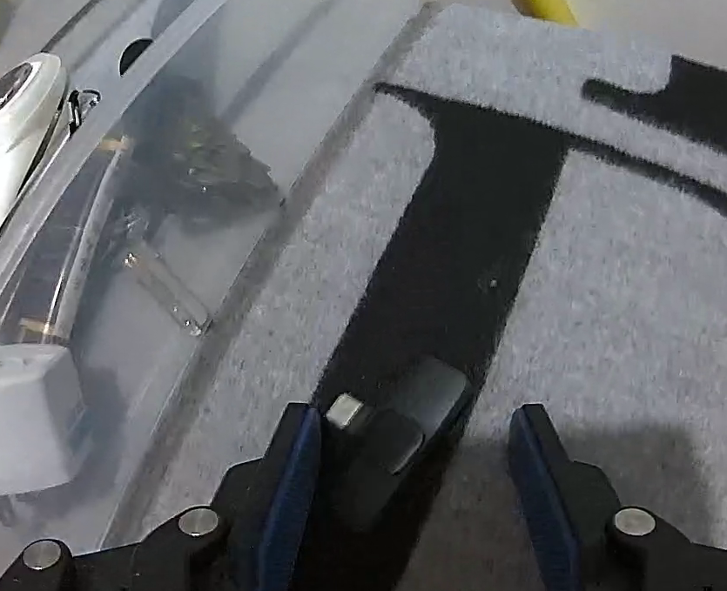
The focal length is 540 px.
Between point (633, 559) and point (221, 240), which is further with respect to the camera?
point (221, 240)

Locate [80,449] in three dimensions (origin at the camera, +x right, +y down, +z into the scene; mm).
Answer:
(-72, 39, 119)

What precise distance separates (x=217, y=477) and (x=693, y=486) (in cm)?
11.7

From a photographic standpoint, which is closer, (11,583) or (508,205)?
(11,583)

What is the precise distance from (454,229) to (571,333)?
4.3 centimetres

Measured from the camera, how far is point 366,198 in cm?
15.6

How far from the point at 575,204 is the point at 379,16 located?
96 millimetres

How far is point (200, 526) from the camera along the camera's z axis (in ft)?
0.25

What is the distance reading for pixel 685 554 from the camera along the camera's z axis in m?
0.06

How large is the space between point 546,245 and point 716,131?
8.2cm

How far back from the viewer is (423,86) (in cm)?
17.4

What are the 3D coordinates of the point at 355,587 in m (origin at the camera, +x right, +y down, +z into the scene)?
(-0.003, 0.066, 0.109)

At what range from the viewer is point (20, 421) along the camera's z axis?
104 mm

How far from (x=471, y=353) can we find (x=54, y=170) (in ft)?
0.33

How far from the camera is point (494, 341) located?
13.0 centimetres

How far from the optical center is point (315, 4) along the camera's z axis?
0.439ft

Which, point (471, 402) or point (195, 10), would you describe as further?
point (471, 402)

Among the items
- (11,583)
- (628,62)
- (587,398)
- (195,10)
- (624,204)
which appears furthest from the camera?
(628,62)

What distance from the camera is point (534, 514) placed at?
85 millimetres

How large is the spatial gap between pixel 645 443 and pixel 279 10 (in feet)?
0.45

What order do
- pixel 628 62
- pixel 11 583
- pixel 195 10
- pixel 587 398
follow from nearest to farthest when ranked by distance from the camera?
pixel 11 583, pixel 195 10, pixel 587 398, pixel 628 62

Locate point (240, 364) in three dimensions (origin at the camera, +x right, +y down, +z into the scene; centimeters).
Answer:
(-3.2, 1.8, 13.9)

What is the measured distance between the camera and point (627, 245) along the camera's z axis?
0.14 meters
